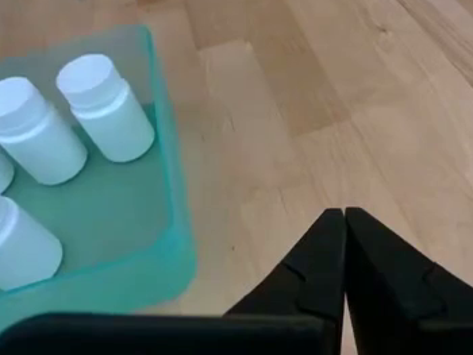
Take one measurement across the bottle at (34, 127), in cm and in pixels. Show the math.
Physical size: about 3.8 cm
Edge pixels: (8, 152), (54, 110)
Size in the image = sqrt((54 - 8)^2 + (152 - 110)^2) = 62 px
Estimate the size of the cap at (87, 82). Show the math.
Physical size: about 3.5 cm
Edge pixels: (65, 97), (114, 66)
Size in the image = sqrt((114 - 65)^2 + (97 - 66)^2) = 58 px
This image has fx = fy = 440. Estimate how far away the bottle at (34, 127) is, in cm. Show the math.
Depth = focal length * physical size / size in the image = 440 * 3.8 / 62 = 27.0 cm
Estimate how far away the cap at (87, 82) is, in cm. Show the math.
Depth = focal length * physical size / size in the image = 440 * 3.5 / 58 = 26.6 cm
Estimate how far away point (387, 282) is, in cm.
6.8
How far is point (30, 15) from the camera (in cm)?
46.0
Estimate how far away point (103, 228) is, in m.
0.28
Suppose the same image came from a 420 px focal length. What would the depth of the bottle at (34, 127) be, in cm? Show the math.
Depth = focal length * physical size / size in the image = 420 * 3.8 / 62 = 25.7 cm
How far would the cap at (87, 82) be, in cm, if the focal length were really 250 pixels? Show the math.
Depth = focal length * physical size / size in the image = 250 * 3.5 / 58 = 15.1 cm
